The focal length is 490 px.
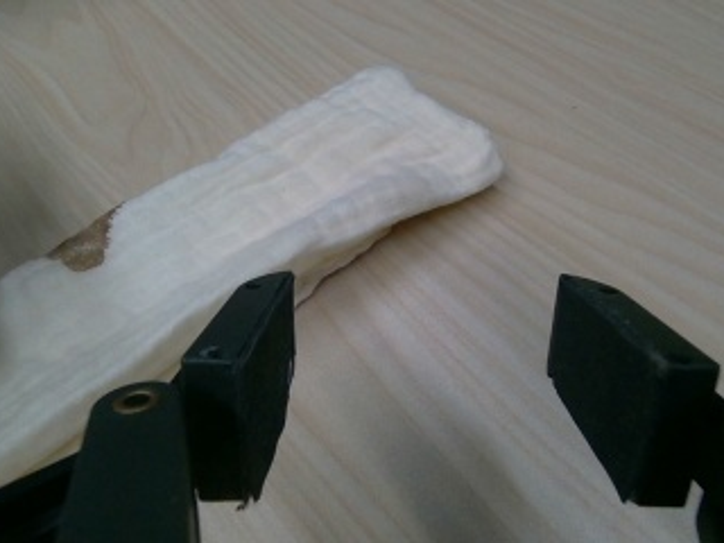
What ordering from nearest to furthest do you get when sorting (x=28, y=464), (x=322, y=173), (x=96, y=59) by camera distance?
(x=28, y=464), (x=322, y=173), (x=96, y=59)

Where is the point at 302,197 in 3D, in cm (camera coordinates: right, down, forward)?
(-2.1, -2.6, 17.2)

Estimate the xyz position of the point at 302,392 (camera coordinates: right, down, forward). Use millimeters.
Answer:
(-17, 35, 145)

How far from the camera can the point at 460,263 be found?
0.542ft

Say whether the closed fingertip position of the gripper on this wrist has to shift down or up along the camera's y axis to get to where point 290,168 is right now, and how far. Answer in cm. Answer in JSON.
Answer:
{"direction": "up", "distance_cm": 4.4}

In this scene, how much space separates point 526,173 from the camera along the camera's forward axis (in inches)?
7.30

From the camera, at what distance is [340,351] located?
15.1 cm

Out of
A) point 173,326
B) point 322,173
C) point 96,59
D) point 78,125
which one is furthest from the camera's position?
point 96,59

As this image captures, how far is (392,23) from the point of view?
24.4 cm

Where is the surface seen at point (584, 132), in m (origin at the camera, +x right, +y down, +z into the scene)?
(0.090, -0.056, 0.195)

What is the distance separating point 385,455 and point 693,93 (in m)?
0.197

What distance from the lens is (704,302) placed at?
0.151m

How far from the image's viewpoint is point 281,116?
0.647 feet

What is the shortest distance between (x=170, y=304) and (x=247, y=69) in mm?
132

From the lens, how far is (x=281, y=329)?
0.286ft

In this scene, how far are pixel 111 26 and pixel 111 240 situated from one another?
15.6 cm

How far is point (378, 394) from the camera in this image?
143mm

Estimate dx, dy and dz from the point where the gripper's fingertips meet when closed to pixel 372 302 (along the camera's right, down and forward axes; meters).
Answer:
(-0.008, 0.003, 0.047)

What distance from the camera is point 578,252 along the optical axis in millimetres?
164

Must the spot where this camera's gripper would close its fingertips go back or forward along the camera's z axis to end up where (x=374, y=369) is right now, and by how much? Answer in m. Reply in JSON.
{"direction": "forward", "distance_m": 0.035}

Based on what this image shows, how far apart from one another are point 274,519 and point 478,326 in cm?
7.9

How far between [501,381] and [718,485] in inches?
3.20

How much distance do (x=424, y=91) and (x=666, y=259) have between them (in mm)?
118

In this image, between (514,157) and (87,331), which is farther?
(514,157)

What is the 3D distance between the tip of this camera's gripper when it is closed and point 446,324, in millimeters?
45

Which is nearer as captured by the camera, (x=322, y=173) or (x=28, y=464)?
(x=28, y=464)
